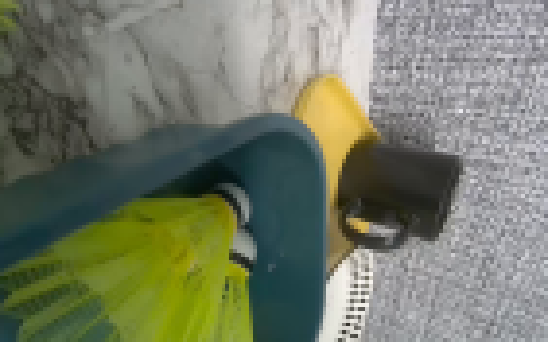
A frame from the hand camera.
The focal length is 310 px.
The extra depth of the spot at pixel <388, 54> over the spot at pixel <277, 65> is 160 millimetres.
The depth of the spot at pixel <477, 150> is 355 millimetres.
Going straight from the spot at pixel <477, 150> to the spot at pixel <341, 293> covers 214 millimetres.
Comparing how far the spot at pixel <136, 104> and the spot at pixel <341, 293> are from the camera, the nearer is the spot at pixel <136, 104>.
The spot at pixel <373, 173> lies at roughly 300 millimetres from the camera.
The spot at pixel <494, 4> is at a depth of 320 millimetres.
